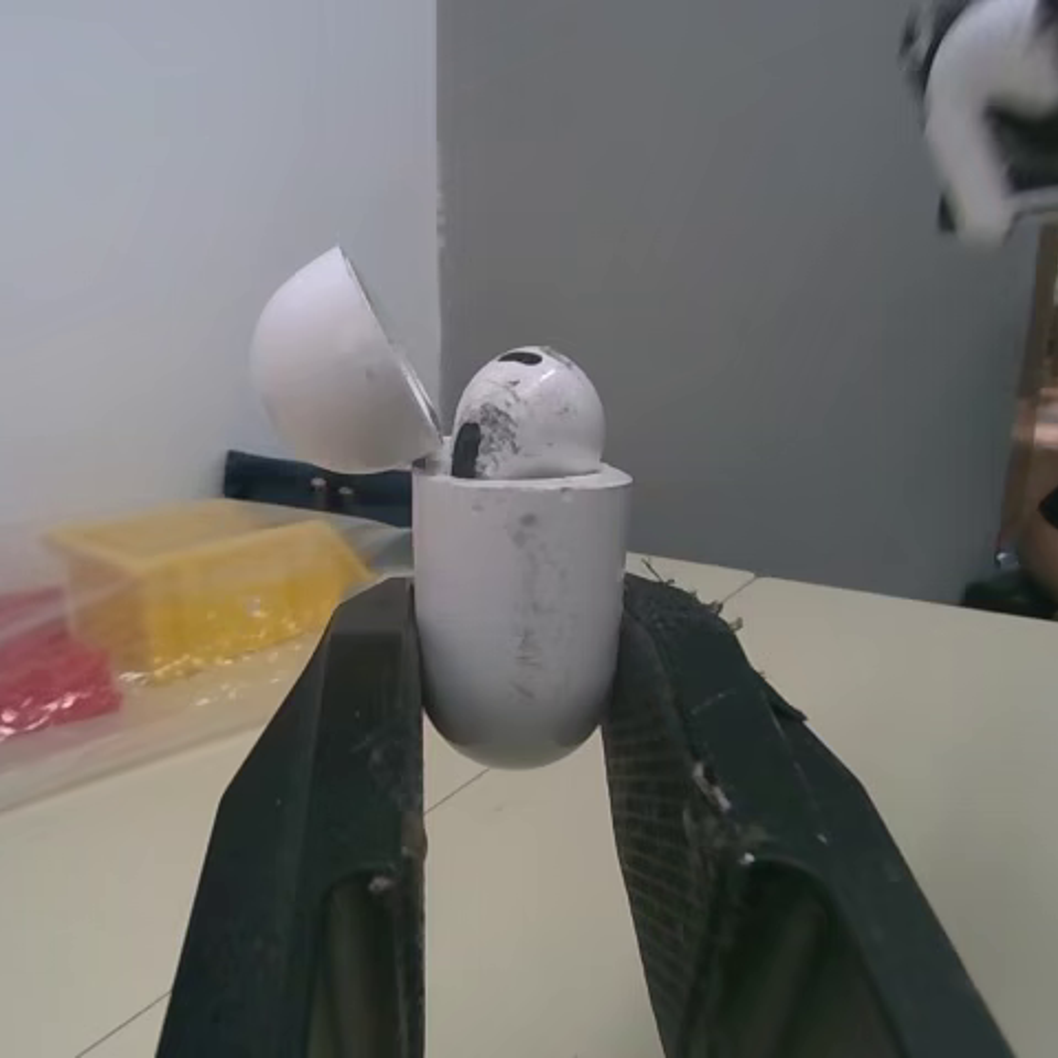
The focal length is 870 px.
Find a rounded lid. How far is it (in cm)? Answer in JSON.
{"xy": [344, 397], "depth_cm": 7.4}
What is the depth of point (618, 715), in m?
0.082
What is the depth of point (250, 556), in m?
0.517
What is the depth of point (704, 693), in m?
0.070
